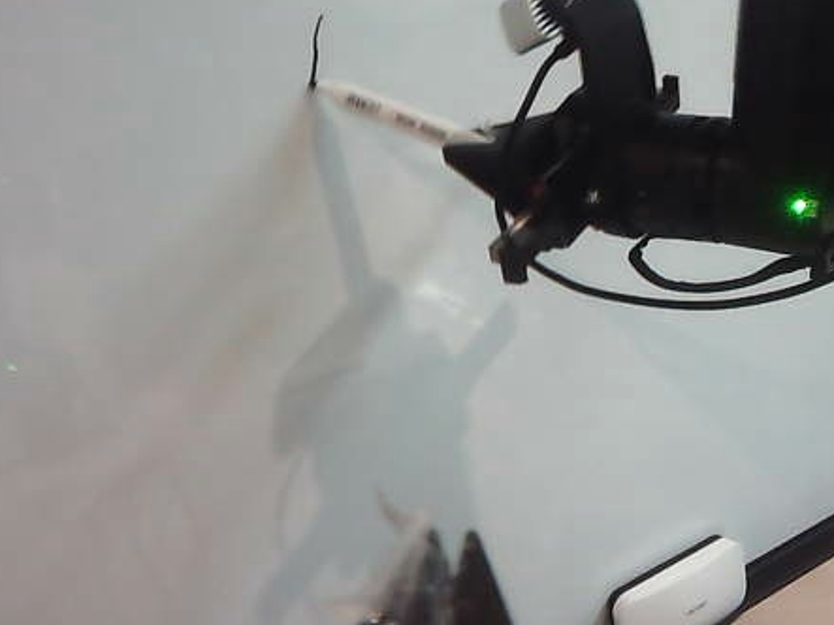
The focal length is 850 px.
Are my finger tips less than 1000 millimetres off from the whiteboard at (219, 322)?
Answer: Yes.
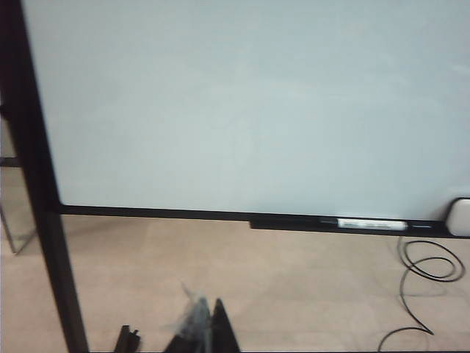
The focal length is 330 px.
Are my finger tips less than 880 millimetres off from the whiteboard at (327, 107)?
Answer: Yes.
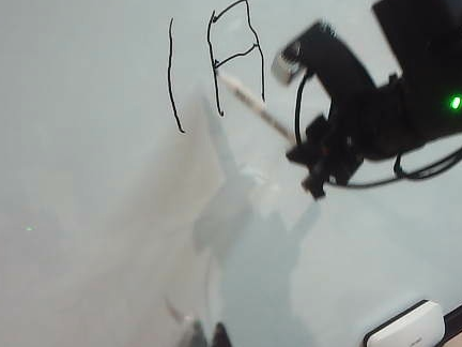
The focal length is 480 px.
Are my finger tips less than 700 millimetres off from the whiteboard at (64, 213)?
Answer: Yes.
